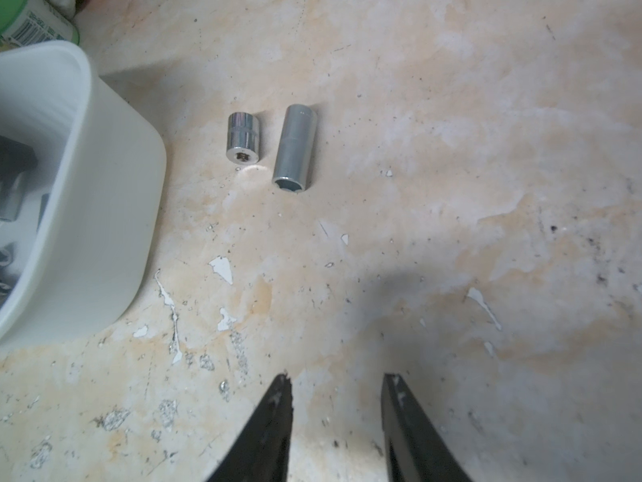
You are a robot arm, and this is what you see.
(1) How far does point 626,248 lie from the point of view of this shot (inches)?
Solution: 4.6
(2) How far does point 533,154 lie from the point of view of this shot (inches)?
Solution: 5.4
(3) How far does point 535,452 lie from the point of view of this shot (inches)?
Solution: 4.3
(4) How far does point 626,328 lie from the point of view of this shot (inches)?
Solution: 4.4
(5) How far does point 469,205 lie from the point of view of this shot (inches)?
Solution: 5.5
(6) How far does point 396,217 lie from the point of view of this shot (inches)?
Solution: 5.8
